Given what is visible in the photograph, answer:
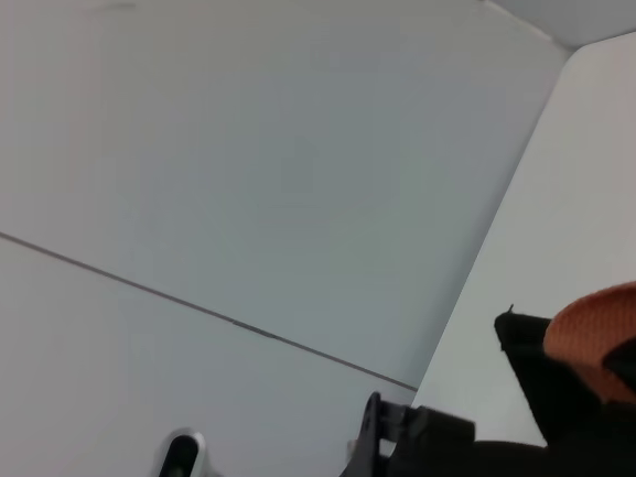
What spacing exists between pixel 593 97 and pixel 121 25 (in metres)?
0.460

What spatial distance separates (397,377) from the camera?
0.751 m

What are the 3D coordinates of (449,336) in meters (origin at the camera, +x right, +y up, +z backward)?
(0.144, -0.108, -0.727)

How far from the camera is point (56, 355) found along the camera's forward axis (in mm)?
660

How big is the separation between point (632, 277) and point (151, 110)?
1.479ft

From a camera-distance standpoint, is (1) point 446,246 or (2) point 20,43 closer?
(2) point 20,43

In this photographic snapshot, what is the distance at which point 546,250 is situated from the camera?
0.627 metres

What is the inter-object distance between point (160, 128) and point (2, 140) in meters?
0.139

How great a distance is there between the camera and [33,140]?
63.0cm

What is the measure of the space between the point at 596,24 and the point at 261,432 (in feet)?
1.783

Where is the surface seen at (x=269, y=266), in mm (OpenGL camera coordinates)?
(-51, -29, -699)

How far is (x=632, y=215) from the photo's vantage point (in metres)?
0.536

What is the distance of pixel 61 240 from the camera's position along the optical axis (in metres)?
0.648

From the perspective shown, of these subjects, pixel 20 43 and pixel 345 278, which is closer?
pixel 20 43

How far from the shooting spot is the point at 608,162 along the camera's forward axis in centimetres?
59.3

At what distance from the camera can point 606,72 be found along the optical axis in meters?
0.658

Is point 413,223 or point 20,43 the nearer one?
point 20,43
